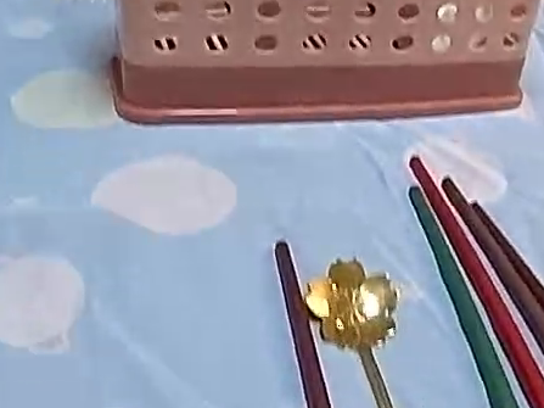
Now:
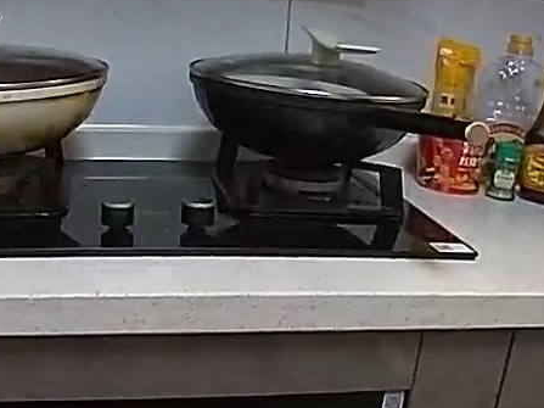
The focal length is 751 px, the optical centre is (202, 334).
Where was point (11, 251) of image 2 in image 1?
out of view
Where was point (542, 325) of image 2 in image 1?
out of view
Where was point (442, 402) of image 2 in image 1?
out of view
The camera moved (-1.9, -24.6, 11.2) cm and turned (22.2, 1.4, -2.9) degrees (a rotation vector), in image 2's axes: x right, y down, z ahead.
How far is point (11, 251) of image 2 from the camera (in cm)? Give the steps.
Same point in image 1: out of view, so can't triangulate
Estimated depth ≈ 78.3 cm
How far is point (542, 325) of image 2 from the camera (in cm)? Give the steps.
Same point in image 1: out of view, so can't triangulate
Estimated depth ≈ 79.7 cm
